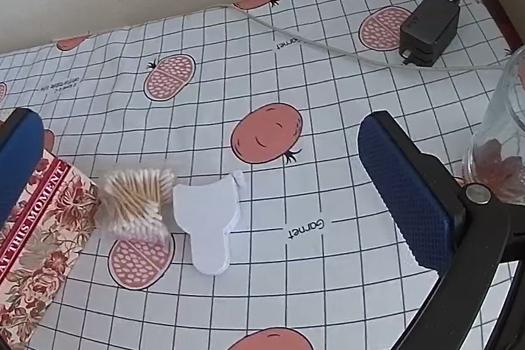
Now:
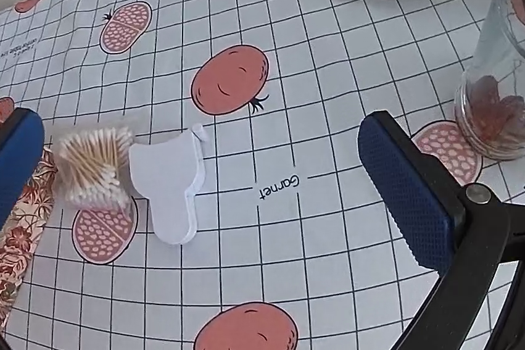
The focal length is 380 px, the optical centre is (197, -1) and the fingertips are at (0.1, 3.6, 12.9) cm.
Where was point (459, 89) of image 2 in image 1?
[467, 150]
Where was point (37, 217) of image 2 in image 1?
[76, 244]
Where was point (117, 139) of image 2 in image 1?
[160, 179]
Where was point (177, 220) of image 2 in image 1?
[216, 253]
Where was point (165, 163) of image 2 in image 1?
[206, 203]
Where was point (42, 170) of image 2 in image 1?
[85, 202]
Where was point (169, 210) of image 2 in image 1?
[209, 244]
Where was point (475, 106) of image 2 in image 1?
[480, 166]
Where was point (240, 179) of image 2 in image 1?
[272, 220]
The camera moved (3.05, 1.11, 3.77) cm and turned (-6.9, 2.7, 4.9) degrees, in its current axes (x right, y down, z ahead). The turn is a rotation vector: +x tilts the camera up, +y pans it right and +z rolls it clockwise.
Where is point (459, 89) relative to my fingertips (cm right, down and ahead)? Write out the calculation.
Match in image 1: (467, 150)
Lens distortion: too large to triangulate
Depth by eye ≈ 21.8 cm
Right of the camera ≈ 18.6 cm
Down from the camera ≈ 6.4 cm
From the fingertips = (right, down, depth) − fingertips = (18.6, 6.4, 21.8) − (0.1, 3.6, 12.9) = (18.5, 2.8, 8.9) cm
Between the fingers? no
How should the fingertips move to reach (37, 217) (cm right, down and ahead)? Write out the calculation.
Match in image 1: (76, 244)
Lens distortion: too large to triangulate
Depth by eye ≈ 27.1 cm
Right of the camera ≈ -14.0 cm
Down from the camera ≈ 19.1 cm
From the fingertips = (right, down, depth) − fingertips = (-14.0, 19.1, 27.1) − (0.1, 3.6, 12.9) = (-14.1, 15.5, 14.2) cm
Between the fingers? no
